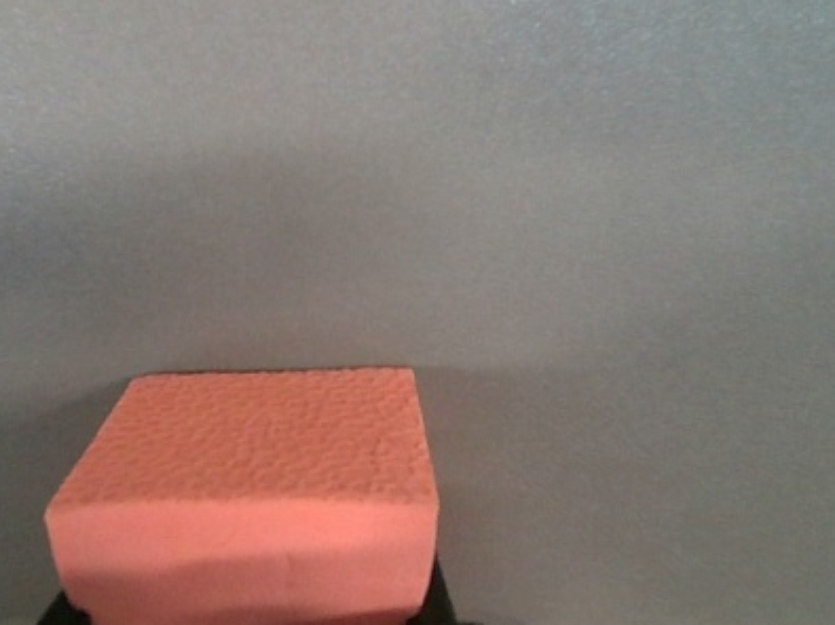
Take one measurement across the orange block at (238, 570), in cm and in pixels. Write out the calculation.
Physical span ≈ 5.6 cm
Edges: (58, 570), (430, 570)
Span in the image = 430 − 58 = 372 px
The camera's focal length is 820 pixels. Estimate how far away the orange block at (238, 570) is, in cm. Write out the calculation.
Depth = focal length × physical span ÷ span in the image = 820 × 5.6 ÷ 372 = 12.3 cm
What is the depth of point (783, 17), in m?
0.158
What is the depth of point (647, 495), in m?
0.181
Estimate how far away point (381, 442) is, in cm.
13.9
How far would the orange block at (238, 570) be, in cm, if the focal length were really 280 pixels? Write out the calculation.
Depth = focal length × physical span ÷ span in the image = 280 × 5.6 ÷ 372 = 4.2 cm
